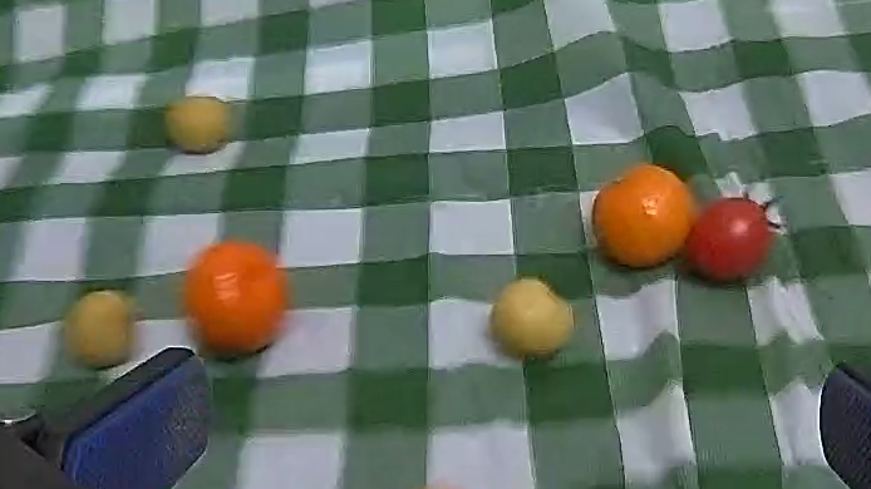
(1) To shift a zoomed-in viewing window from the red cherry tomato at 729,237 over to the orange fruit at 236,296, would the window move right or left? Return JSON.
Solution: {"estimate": "left"}
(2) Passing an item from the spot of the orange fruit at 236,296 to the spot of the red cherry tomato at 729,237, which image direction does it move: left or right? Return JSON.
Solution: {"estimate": "right"}
